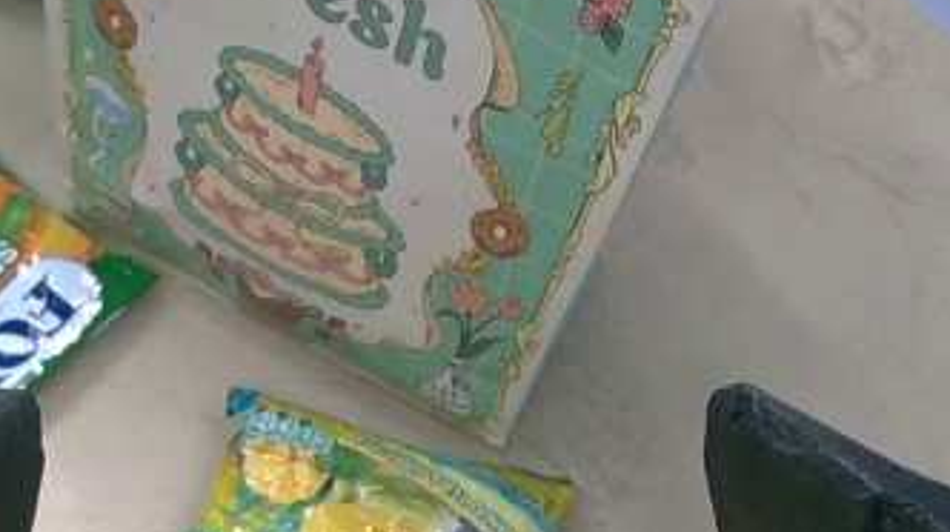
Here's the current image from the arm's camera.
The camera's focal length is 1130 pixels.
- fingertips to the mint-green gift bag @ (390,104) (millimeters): 201
